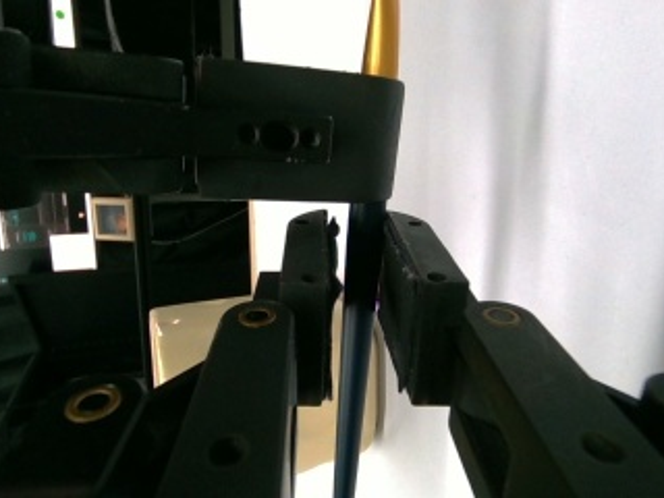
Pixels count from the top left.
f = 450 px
The depth of the blue-and-gold pen located at (355, 343) is 9.9cm.
Measured from the camera, the closer of point (559, 366) and point (662, 341) is point (559, 366).
The direct distance between the blue-and-gold pen located at (355, 343) and point (52, 204) works out to 169.6cm.
The camera sees point (52, 204) at a depth of 149.6cm.
